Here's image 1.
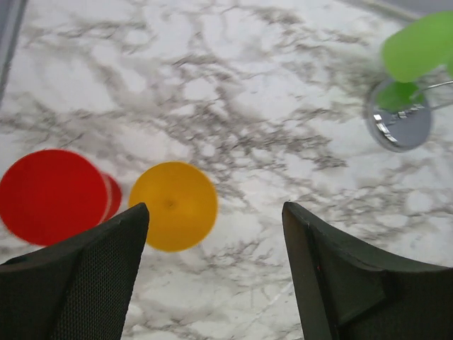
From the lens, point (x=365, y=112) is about fifty-two centimetres away.
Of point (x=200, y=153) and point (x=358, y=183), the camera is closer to point (x=200, y=153).
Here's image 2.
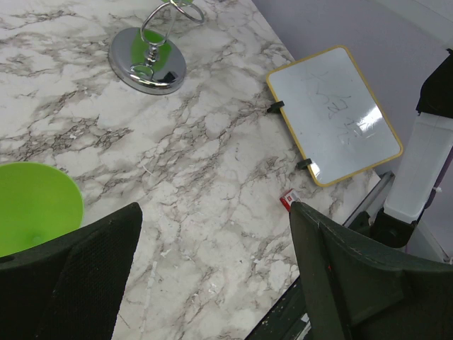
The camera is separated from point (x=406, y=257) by eight centimetres.
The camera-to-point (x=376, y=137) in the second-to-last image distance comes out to fifty-two centimetres.
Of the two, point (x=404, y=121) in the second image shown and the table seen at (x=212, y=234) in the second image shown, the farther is point (x=404, y=121) in the second image shown.
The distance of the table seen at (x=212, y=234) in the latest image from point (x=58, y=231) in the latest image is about twenty-three centimetres.
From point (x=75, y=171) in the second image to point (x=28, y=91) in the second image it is fourteen centimetres.
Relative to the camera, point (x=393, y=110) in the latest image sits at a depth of seventy-three centimetres.
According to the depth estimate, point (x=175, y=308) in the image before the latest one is forty centimetres from the camera.
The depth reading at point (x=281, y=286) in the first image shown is forty-four centimetres.
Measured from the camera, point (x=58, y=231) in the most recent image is thirty centimetres away.
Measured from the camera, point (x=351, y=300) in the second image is eight centimetres away.
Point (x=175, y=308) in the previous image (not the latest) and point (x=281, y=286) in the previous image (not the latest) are seventeen centimetres apart.
